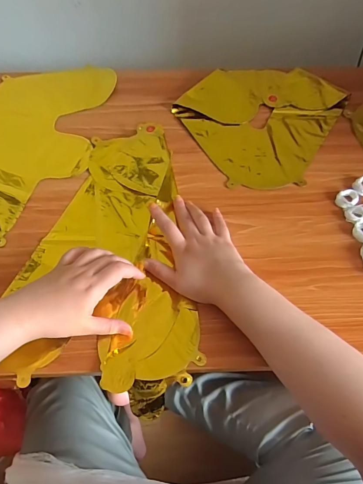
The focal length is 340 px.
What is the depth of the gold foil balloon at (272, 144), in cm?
56.6
